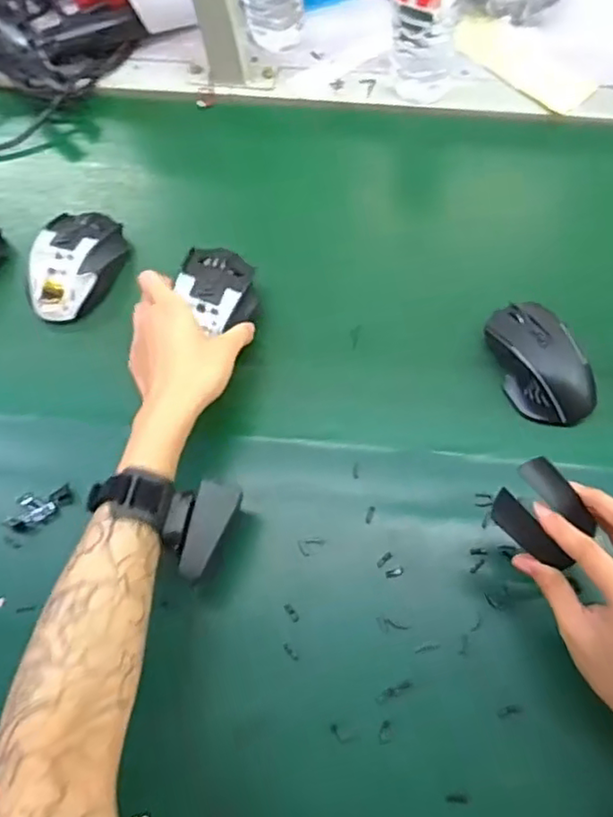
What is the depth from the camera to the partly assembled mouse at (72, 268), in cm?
58.7
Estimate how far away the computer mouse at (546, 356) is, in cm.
54.2
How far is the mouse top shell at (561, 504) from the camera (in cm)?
40.2
